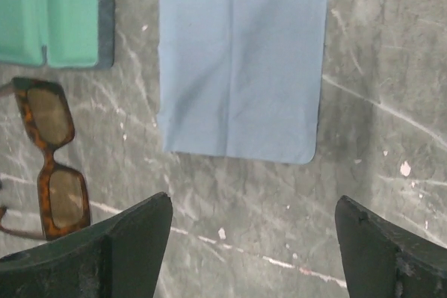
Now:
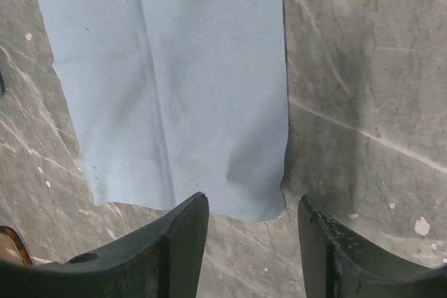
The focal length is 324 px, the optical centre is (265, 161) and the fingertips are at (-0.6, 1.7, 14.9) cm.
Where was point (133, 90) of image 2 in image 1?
[213, 66]
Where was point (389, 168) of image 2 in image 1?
[385, 125]
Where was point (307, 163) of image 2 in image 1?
[329, 121]
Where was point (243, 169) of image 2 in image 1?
[284, 125]
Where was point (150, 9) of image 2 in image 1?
[238, 14]
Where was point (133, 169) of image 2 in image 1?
[199, 124]
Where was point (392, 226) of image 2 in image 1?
[384, 169]
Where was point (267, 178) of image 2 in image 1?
[302, 132]
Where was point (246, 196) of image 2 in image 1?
[283, 146]
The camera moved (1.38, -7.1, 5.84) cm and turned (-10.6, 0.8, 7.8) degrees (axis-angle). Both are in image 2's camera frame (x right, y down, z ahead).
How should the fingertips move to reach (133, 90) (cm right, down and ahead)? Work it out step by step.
In image 1: (213, 66)
Lens distortion: small
Without the rotation = (213, 66) rotated by (10.6, -0.8, -7.8) degrees = (187, 5)
Disparity in y = 5 - 90 = -85 px
Pixels from centre = 5 - 161 = -156 px
Depth = (focal length * move down - pixels from centre * move ahead) / disparity = (324 * (-7.1) - (-156) * 5.84) / (-85) = (-2300.4 - (-911.04)) / (-85) = -1389.36 / (-85) = 16.3 cm
Right of the camera = (x - centre x) * depth / focal length = (133 - 265) * 16.3 / 324 = -6.6 cm
Down from the camera = (y - centre y) * depth / focal length = (90 - 161) * 16.3 / 324 = -3.6 cm
Offset = (right, down, depth) - fingertips = (-6.6, -3.6, 16.3) - (-0.6, 1.7, 14.9) = (-6.0, -5.3, 1.4) cm
If I closed now, would that point be between the fingertips? no
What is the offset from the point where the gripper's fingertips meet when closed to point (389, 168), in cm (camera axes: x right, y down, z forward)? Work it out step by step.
In image 1: (385, 125)
Lens distortion: small
Without the rotation = (385, 125) rotated by (10.6, -0.8, -7.8) degrees = (375, 46)
Disparity in y = 46 - 168 = -122 px
Pixels from centre = 46 - 161 = -115 px
Depth = (focal length * move down - pixels from centre * move ahead) / disparity = (324 * (-7.1) - (-115) * 5.84) / (-122) = (-2300.4 - (-671.6)) / (-122) = -1628.8 / (-122) = 13.4 cm
Right of the camera = (x - centre x) * depth / focal length = (389 - 265) * 13.4 / 324 = 5.1 cm
Down from the camera = (y - centre y) * depth / focal length = (168 - 161) * 13.4 / 324 = 0.3 cm
Offset = (right, down, depth) - fingertips = (5.1, 0.3, 13.4) - (-0.6, 1.7, 14.9) = (5.7, -1.4, -1.5) cm
If I closed now, would that point be between the fingertips? no
